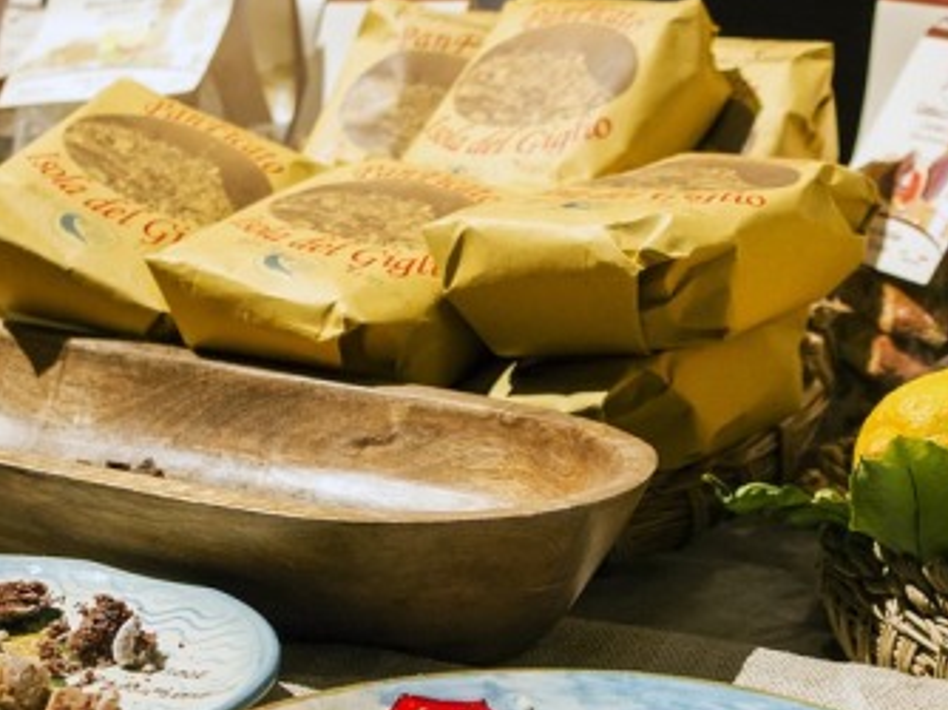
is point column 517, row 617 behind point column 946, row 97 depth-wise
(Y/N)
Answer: N
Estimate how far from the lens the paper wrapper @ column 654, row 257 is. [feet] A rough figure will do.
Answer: 4
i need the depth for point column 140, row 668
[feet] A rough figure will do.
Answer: 4
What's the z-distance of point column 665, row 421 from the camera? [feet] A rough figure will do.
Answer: 4
